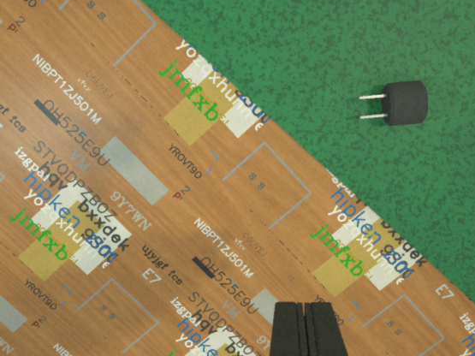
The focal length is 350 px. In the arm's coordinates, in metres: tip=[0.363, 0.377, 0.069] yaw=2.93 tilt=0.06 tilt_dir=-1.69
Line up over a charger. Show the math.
Charger: at (401, 103)
Going straight down, the gripper lands at: (291, 204)
Gap right in the image ≈ 0.067 m
Gap up in the image ≈ 0.076 m
Image right, in the arm's axes = (cos(yaw), sin(yaw)) = (cos(2.93), sin(2.93)) = (-0.978, 0.210)
Image up, in the arm's axes = (-sin(yaw), cos(yaw)) = (-0.210, -0.978)
Move = gap right × image right + gap up × image up = 0.067 × (-0.978, 0.210) + 0.076 × (-0.210, -0.978) = (-0.081, -0.060) m
Target = tip + move = (0.363, 0.377) + (-0.081, -0.060) = (0.282, 0.317) m
Length of the move = √((-0.081)² + (-0.060)²) = 0.101 m
Lined up to begin with (within 0.02 m)? 0.101 ≥ 0.02, so no
